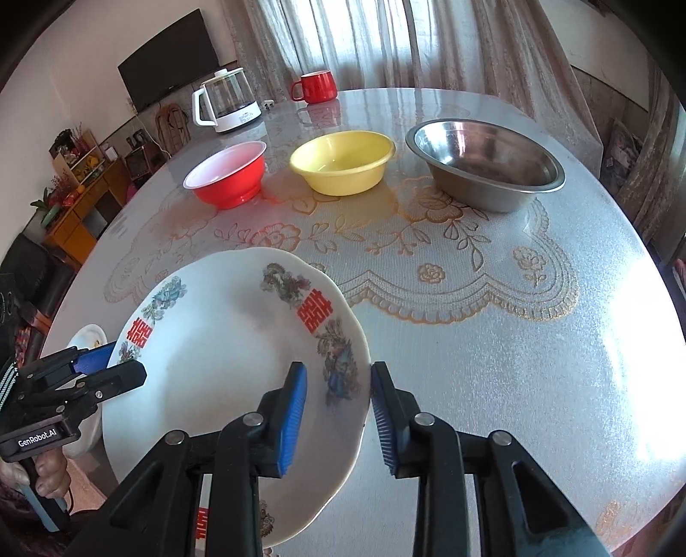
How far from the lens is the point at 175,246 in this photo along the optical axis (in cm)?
28.1

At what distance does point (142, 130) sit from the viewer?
5.065 ft

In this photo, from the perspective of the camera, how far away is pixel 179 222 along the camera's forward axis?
314mm

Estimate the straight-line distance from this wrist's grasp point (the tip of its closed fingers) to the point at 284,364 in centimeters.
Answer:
4.7

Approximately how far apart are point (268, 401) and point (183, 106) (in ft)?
8.08

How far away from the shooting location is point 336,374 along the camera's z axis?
133mm

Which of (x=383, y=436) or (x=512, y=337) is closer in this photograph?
(x=383, y=436)

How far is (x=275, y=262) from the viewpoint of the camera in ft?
0.55

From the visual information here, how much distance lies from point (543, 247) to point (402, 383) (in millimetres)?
186

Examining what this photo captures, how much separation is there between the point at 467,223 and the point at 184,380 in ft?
0.89

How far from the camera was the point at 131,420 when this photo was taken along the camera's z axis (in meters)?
0.13

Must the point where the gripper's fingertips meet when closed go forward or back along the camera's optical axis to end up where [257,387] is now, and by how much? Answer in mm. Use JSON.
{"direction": "forward", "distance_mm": 27}

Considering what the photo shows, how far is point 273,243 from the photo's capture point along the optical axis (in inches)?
9.55

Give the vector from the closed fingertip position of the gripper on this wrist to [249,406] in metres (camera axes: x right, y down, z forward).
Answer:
(-0.056, 0.031, 0.021)

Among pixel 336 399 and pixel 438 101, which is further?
pixel 438 101

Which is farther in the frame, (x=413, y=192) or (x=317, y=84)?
(x=317, y=84)

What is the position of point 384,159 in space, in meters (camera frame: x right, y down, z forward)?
(0.045, -0.134, 0.225)

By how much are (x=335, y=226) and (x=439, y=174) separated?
0.11m

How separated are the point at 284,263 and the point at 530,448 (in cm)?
19.7

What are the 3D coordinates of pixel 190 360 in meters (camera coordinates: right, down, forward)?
(-0.111, 0.046, 0.173)

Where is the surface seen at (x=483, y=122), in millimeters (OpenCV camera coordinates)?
(174, -210, 225)

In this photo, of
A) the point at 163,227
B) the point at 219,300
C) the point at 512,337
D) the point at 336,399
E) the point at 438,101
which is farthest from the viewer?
the point at 438,101

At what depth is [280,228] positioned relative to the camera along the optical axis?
25.4 cm

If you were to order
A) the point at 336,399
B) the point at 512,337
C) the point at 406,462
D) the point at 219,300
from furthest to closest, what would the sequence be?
the point at 219,300 → the point at 512,337 → the point at 336,399 → the point at 406,462

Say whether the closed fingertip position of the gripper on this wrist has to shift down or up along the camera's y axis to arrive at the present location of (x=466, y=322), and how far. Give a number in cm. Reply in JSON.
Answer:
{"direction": "up", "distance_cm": 2.1}

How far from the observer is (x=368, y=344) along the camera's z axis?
0.17 metres

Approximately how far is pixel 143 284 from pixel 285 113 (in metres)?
0.54
